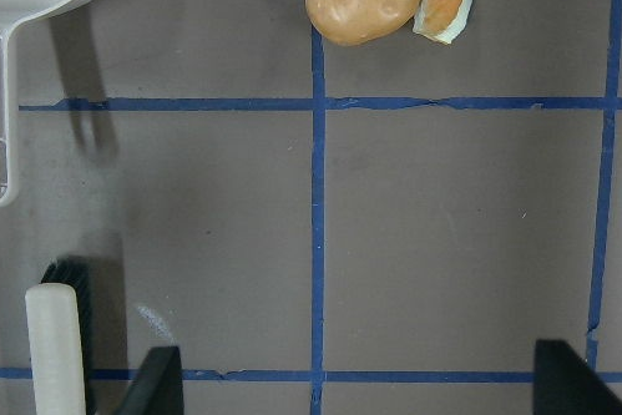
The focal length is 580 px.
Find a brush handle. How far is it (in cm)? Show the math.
Pixel: (51, 304)
Edge pixels: (31, 363), (82, 359)
Size in pixels = sqrt((82 - 31)**2 + (363 - 359)**2) = 51 px
True size ~ 3.9 cm
Depth = focal length * true size / size in pixels = 580 * 3.9 / 51 = 44.4 cm
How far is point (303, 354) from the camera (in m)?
0.506
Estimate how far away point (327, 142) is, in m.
0.480
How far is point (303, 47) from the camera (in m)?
0.469
